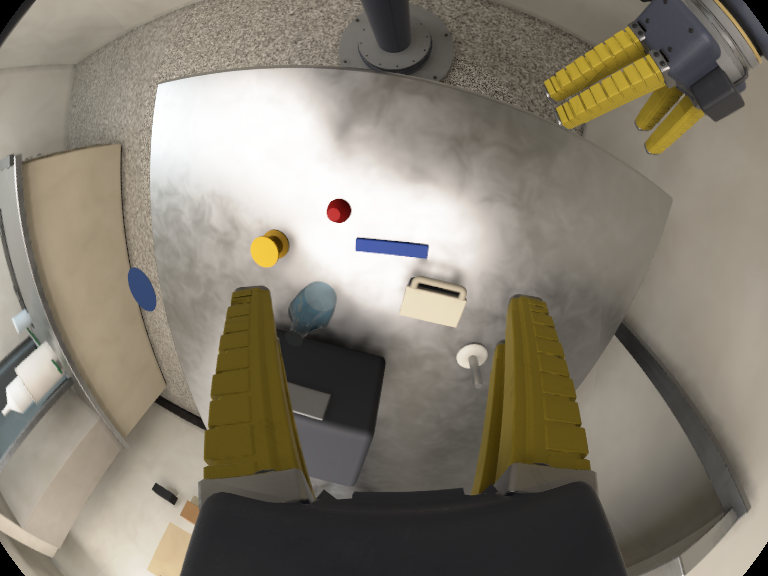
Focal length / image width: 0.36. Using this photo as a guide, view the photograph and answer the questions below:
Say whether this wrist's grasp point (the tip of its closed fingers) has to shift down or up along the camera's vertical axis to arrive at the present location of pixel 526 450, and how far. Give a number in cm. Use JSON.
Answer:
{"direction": "down", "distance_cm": 2.2}

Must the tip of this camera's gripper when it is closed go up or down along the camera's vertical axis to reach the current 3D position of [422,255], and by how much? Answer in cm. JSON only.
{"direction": "up", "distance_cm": 7.7}

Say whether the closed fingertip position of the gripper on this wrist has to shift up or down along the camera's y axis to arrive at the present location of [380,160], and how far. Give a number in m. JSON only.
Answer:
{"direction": "up", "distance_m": 0.232}

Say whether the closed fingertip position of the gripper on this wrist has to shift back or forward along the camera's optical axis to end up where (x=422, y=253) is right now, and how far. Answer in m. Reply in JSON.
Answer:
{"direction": "forward", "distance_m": 0.335}

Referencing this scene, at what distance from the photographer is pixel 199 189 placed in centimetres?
47.7

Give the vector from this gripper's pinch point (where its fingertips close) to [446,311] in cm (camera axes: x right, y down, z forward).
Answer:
(10.7, 2.2, 33.6)

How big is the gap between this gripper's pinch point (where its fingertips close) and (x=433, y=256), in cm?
36.6

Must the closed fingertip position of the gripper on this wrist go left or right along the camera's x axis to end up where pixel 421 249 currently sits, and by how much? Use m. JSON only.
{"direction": "right", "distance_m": 0.062}

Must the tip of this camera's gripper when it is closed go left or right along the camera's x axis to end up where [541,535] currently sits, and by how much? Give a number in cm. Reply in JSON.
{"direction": "right", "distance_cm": 2.7}

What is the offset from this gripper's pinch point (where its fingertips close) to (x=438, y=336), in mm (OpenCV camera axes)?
(111, 82, 423)

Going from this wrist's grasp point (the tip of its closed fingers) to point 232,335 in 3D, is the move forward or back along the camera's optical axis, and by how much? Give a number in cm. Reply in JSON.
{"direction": "back", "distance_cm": 5.4}

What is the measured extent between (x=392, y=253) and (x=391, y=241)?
0.071ft

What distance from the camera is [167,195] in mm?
488

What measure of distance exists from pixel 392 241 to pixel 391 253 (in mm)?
22

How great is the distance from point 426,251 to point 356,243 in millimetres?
124

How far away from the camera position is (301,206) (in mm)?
478

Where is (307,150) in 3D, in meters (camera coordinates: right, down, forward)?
(-0.133, -0.240, 0.431)

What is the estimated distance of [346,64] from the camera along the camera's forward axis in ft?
3.267

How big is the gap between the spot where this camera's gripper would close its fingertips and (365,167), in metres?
0.368

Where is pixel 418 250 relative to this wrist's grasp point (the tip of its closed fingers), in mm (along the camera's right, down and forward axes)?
(57, -85, 334)
